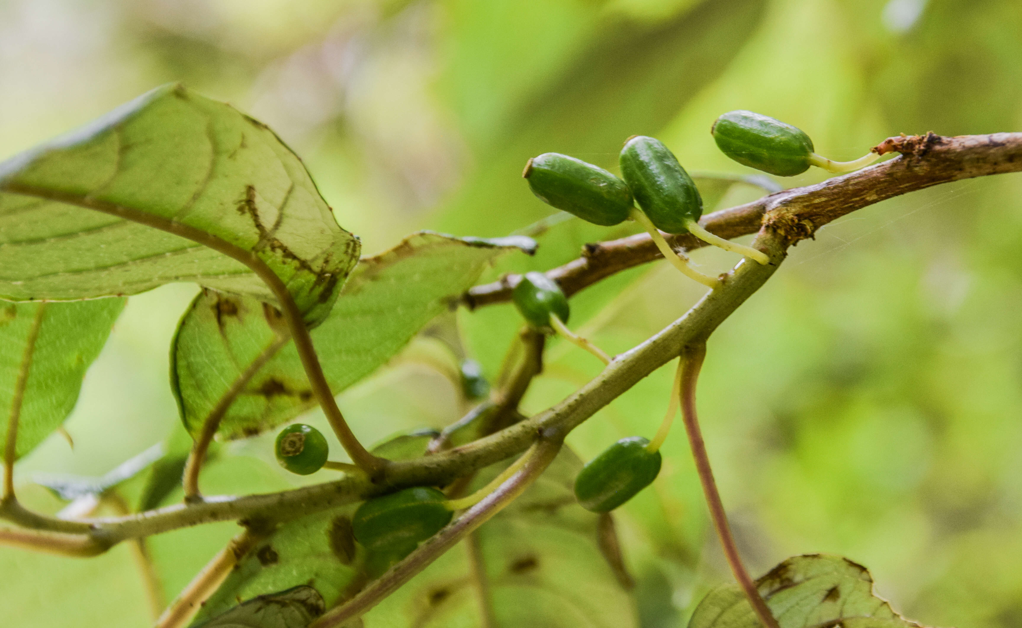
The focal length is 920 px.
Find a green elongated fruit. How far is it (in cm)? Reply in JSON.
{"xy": [579, 188], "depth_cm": 10.4}
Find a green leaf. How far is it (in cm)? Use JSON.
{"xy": [339, 336], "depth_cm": 13.0}
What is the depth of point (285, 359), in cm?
12.7
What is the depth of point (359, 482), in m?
0.113
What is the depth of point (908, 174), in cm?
10.1
